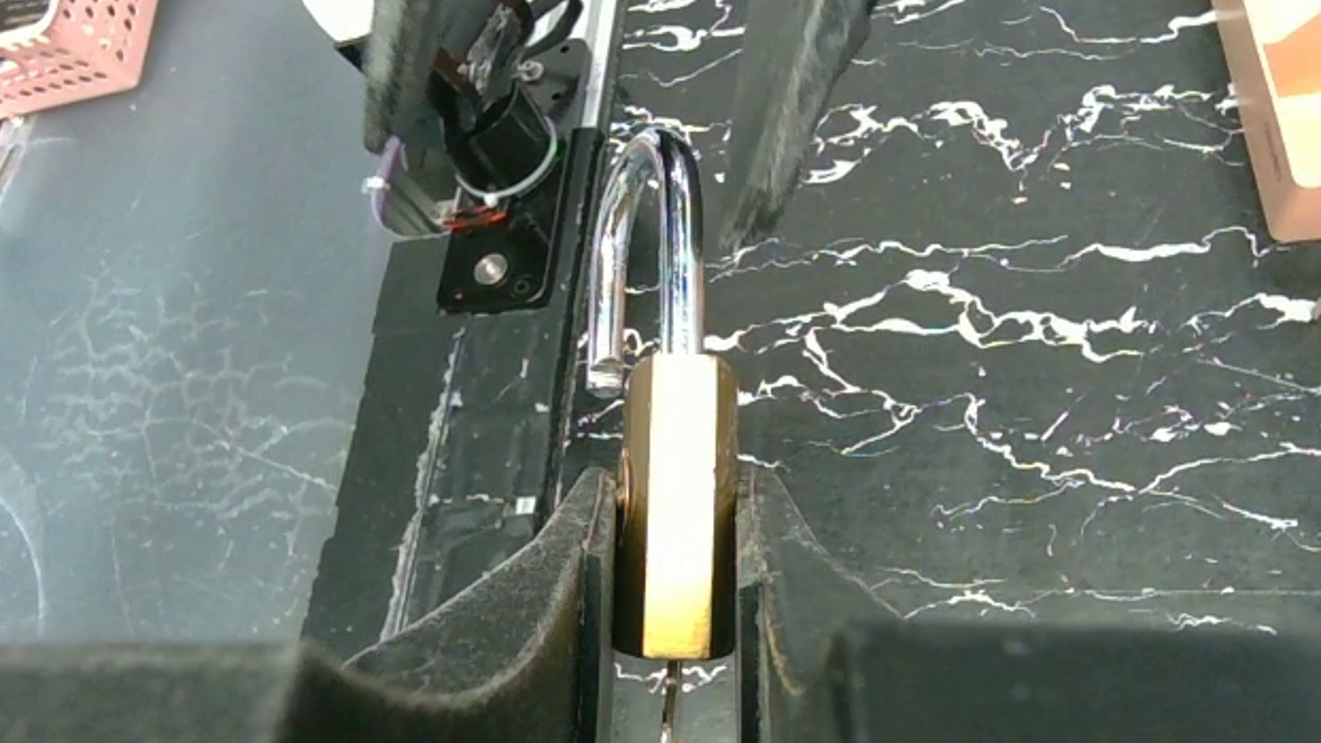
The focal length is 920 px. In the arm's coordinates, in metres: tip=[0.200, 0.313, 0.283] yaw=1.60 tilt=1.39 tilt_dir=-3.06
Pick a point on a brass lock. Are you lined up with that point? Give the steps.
Brass lock: at (676, 465)
Going straight down, the gripper lands at: (683, 489)
Error right in the image: about 0.007 m
Error up in the image: about -0.007 m, ignoring height (the point only appears above the landing spot because of the viewpoint)
Image right, in the arm's axes = (cos(yaw), sin(yaw)) = (cos(1.60), sin(1.60)) = (-0.029, 1.000)
Image up, in the arm's axes = (-sin(yaw), cos(yaw)) = (-1.000, -0.029)
Move = error right * image right + error up * image up = 0.007 * (-0.029, 1.000) + (-0.007) * (-1.000, -0.029) = (0.007, 0.007) m
Goal = tip + move = (0.200, 0.313) + (0.007, 0.007) = (0.207, 0.320) m
Distance to move = sqrt(0.007^2 + 0.007^2) = 0.010 m
Lined up (within 0.02 m)? 0.010 < 0.02, so yes
